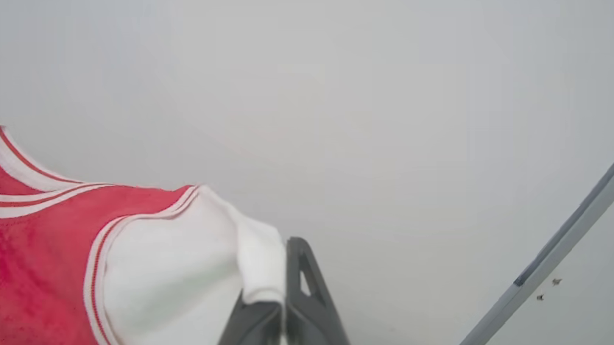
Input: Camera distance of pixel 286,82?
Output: About 46.2 cm from the camera.
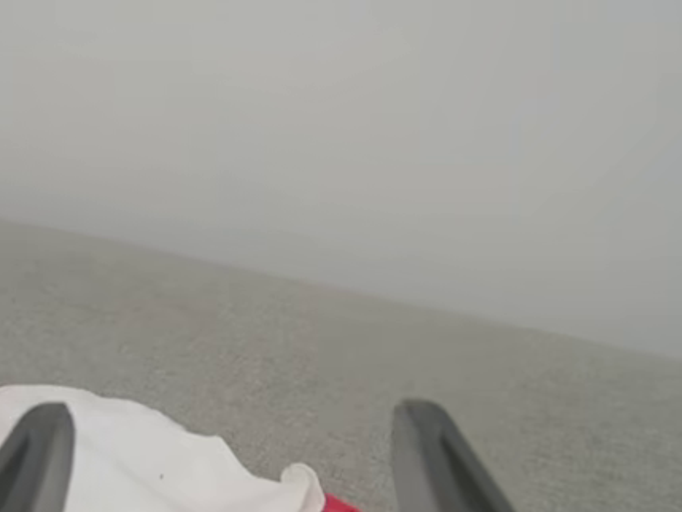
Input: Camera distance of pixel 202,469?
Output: About 22.3 cm from the camera.
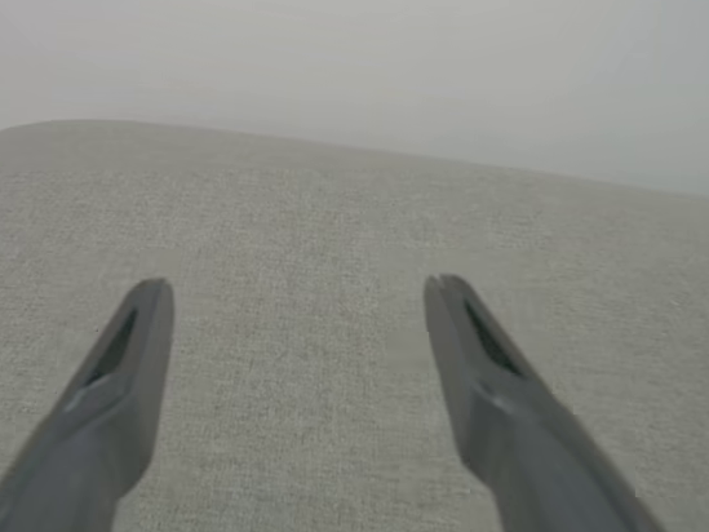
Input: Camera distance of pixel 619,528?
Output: About 6.6 cm from the camera.
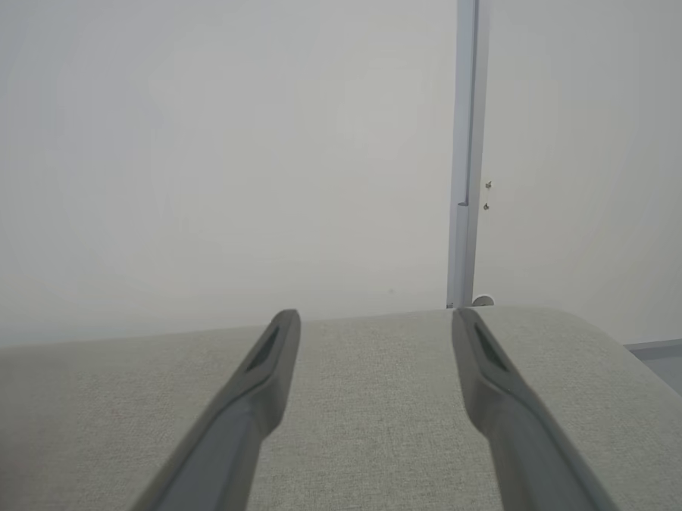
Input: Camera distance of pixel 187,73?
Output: About 51.9 cm from the camera.
